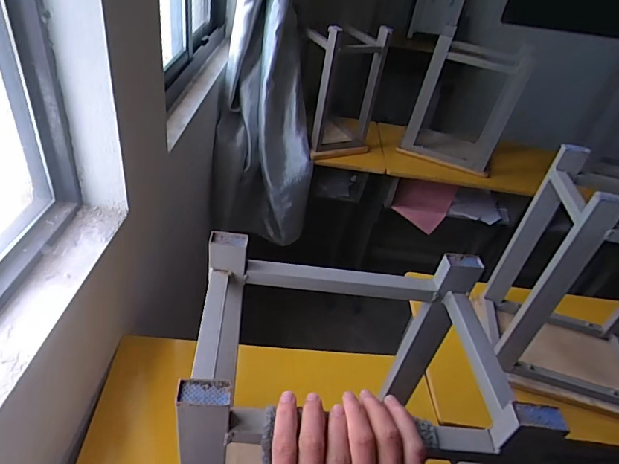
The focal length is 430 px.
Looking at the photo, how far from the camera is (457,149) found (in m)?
1.697

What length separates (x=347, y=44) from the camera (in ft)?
4.677

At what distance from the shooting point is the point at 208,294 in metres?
0.438

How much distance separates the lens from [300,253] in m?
2.103

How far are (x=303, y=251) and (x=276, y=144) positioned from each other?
0.774 m

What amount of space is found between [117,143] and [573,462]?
150.9 cm

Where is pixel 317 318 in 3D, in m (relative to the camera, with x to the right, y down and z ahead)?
(0.028, 0.336, 1.657)

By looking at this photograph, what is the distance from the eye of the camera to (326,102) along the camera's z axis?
1.391 meters

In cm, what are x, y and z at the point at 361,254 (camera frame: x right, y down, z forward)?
(22.8, 10.1, 190.5)

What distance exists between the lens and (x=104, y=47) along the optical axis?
22.22 inches

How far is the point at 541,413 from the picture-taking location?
35.1cm

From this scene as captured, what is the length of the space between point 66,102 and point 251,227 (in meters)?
0.974

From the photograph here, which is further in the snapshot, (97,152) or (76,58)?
(97,152)

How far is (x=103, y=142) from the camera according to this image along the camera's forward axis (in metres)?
0.652

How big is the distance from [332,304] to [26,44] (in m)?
1.333

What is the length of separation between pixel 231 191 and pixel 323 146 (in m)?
0.393

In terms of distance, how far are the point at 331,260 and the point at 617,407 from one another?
1291 mm

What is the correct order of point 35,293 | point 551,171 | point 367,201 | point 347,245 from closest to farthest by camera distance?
1. point 35,293
2. point 551,171
3. point 367,201
4. point 347,245

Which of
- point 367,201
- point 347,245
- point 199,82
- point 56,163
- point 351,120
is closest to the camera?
point 56,163

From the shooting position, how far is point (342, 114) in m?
1.549

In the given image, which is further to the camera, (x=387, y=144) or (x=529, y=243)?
(x=387, y=144)

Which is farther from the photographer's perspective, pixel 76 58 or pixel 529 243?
pixel 529 243

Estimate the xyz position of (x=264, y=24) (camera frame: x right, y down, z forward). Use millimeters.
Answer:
(-144, -657, 1345)
